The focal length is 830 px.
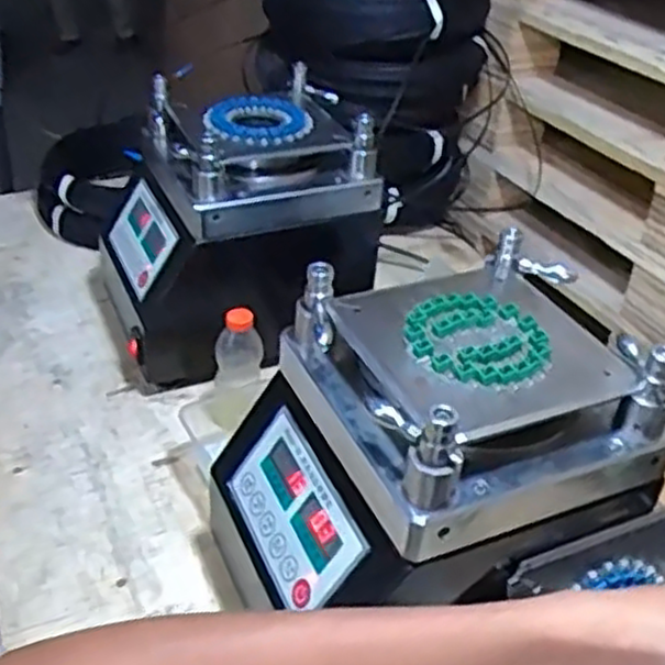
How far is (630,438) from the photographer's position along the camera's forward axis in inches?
22.90

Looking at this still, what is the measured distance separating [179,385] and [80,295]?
0.721 feet

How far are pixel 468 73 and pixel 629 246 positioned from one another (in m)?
0.36

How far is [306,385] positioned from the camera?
62.0 centimetres

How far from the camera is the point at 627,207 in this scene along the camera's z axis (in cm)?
117.4

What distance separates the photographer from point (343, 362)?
634 millimetres

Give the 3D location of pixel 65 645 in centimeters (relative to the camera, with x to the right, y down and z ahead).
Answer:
(-11.4, 13.4, 35.5)

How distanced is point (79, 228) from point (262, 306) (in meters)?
0.35

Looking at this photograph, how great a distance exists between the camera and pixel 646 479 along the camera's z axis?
60.4 cm

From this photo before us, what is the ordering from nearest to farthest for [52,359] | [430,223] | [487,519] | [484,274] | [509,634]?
1. [509,634]
2. [487,519]
3. [484,274]
4. [52,359]
5. [430,223]

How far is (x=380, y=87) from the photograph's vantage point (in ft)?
3.81

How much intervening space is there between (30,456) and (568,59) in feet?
3.27

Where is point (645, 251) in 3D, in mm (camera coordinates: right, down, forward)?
(432, -112, 1147)

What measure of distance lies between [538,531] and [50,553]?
0.45 m

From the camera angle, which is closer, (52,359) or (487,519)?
(487,519)

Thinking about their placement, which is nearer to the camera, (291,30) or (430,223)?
(291,30)

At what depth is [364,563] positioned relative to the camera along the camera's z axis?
0.55m

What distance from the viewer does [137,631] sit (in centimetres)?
35.7

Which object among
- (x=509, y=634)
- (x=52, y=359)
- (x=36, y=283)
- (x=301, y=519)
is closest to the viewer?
(x=509, y=634)

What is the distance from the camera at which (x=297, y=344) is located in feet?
2.11

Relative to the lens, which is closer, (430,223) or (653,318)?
(653,318)

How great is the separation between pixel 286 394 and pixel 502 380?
17.8 cm

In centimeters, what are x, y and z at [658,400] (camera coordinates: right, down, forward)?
(22.3, 4.7, 57.2)
